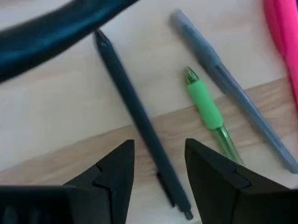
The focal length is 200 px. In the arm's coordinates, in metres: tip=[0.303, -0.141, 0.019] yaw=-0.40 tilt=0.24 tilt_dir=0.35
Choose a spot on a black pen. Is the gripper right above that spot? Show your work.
Black pen: pixel (138, 121)
Where the gripper would land: (150, 134)
Gap right in the image ≈ -0.008 m
Gap up in the image ≈ 0.009 m
Image right, in the arm's axes = (cos(yaw), sin(yaw)) = (cos(-0.40), sin(-0.40)) = (0.921, -0.389)
Image up, in the arm's axes = (-sin(yaw), cos(yaw)) = (0.389, 0.921)
Move = gap right * image right + gap up * image up = -0.008 * (0.921, -0.389) + 0.009 * (0.389, 0.921) = (-0.004, 0.011) m
Target = tip + move = (0.303, -0.141) + (-0.004, 0.011) = (0.299, -0.130) m
Length of the move = sqrt((-0.004)^2 + 0.011^2) = 0.012 m
Lined up (within 0.02 m)? 0.012 < 0.02, so yes
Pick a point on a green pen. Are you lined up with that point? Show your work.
Green pen: pixel (207, 109)
Where the gripper would land: (150, 134)
Gap right in the image ≈ 0.037 m
Gap up in the image ≈ 0.017 m
Image right, in the arm's axes = (cos(yaw), sin(yaw)) = (cos(-0.40), sin(-0.40)) = (0.921, -0.389)
Image up, in the arm's axes = (-sin(yaw), cos(yaw)) = (0.389, 0.921)
Move = gap right * image right + gap up * image up = 0.037 * (0.921, -0.389) + 0.017 * (0.389, 0.921) = (0.041, 0.001) m
Target = tip + move = (0.303, -0.141) + (0.041, 0.001) = (0.344, -0.140) m
Length of the move = sqrt(0.041^2 + 0.001^2) = 0.041 m
Lined up (within 0.02 m)? 0.041 >= 0.02, so no
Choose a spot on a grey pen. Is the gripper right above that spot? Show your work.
Grey pen: pixel (231, 90)
Where the gripper would land: (150, 134)
Gap right in the image ≈ 0.058 m
Gap up in the image ≈ 0.029 m
Image right, in the arm's axes = (cos(yaw), sin(yaw)) = (cos(-0.40), sin(-0.40)) = (0.921, -0.389)
Image up, in the arm's axes = (-sin(yaw), cos(yaw)) = (0.389, 0.921)
Move = gap right * image right + gap up * image up = 0.058 * (0.921, -0.389) + 0.029 * (0.389, 0.921) = (0.065, 0.004) m
Target = tip + move = (0.303, -0.141) + (0.065, 0.004) = (0.368, -0.137) m
Length of the move = sqrt(0.065^2 + 0.004^2) = 0.065 m
Lined up (within 0.02 m)? 0.065 >= 0.02, so no
